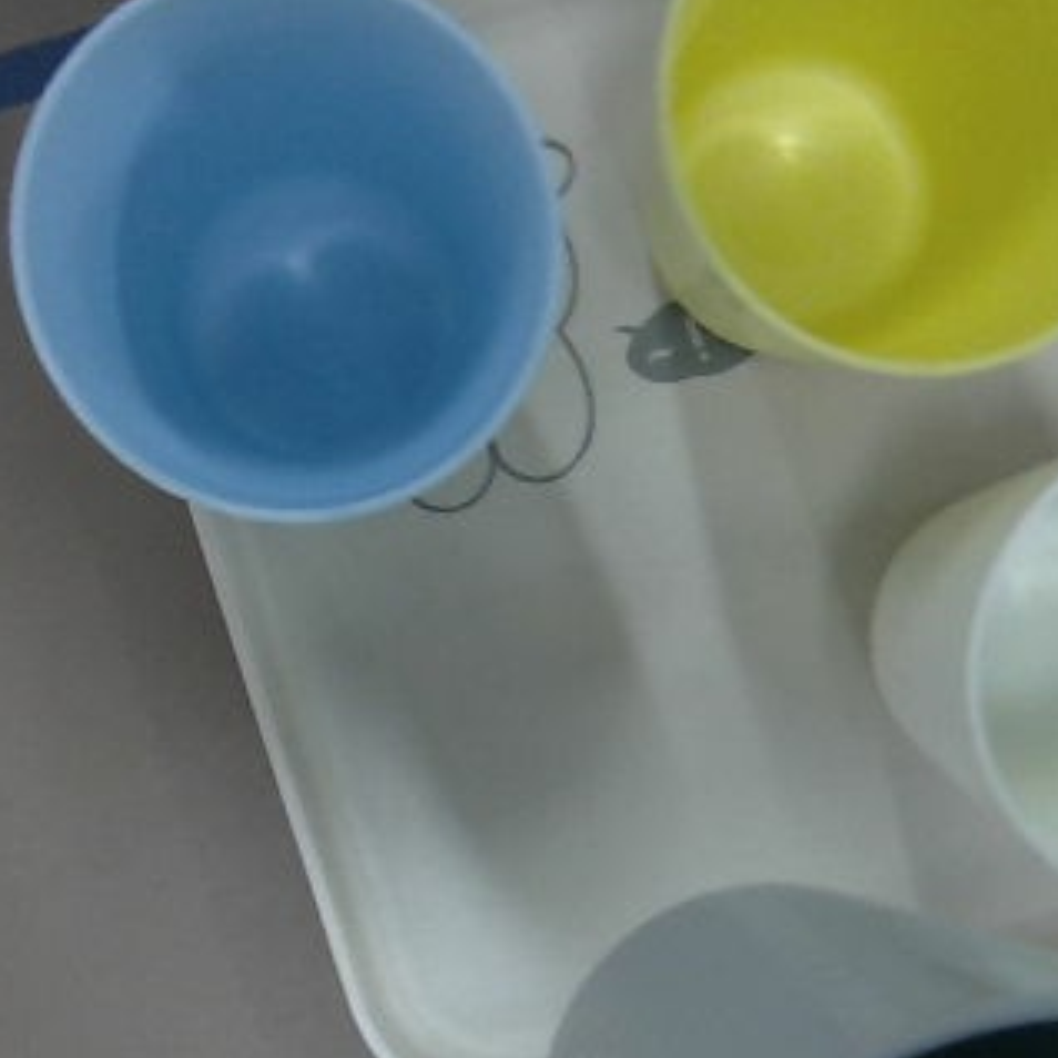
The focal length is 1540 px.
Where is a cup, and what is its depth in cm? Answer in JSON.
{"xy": [287, 247], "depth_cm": 29.0}
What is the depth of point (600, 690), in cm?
30.6
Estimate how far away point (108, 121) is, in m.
0.224
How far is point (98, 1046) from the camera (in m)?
0.313
